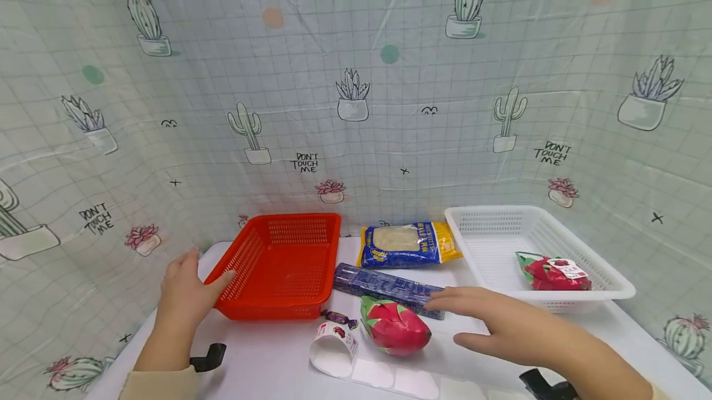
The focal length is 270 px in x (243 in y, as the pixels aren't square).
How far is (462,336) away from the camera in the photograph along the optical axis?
35.5cm

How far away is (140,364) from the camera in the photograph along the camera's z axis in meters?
0.38

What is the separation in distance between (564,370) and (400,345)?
23.0 cm

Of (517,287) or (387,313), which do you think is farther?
(517,287)

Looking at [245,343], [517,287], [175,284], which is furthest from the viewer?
[517,287]

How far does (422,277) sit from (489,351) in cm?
32.1

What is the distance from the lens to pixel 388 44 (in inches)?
21.49

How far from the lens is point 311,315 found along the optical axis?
553 millimetres

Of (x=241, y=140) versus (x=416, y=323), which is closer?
(x=416, y=323)

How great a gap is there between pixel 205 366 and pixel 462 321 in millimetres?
464

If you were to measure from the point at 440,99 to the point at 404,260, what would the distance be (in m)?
0.43

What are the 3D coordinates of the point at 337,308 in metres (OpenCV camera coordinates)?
(-0.032, 0.264, 0.599)

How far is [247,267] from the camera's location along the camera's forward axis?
2.259ft

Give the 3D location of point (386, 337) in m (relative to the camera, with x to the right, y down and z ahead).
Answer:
(0.059, 0.261, 0.464)

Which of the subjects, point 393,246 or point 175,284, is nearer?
point 175,284

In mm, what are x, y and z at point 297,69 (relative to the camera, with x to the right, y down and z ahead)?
(-115, -307, 569)

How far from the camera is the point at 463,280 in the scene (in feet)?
2.13

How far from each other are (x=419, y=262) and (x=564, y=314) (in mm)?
300

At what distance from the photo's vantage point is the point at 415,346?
450 millimetres

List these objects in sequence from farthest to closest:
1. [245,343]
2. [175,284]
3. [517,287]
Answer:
[517,287]
[245,343]
[175,284]

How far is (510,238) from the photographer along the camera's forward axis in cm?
76.7

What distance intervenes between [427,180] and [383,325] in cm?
42.0

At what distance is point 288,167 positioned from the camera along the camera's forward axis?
0.69 m
